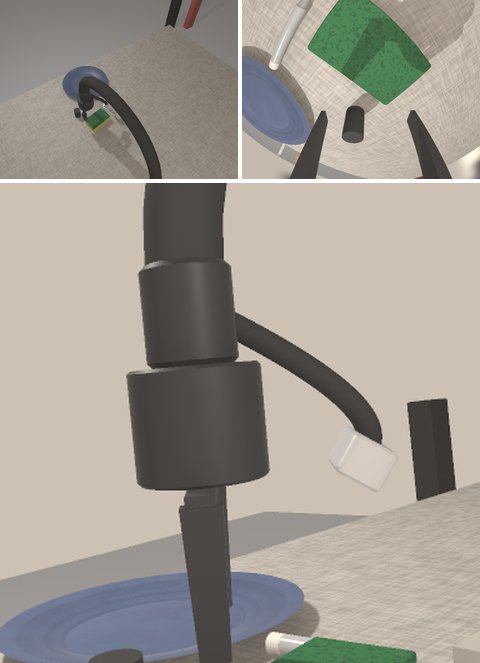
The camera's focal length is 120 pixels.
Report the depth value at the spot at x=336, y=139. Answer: 9.8 inches
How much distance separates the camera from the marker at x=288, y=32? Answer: 4.2 inches
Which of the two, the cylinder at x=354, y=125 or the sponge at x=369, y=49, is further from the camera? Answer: the cylinder
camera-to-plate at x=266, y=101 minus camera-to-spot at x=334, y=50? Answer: 3.5 inches
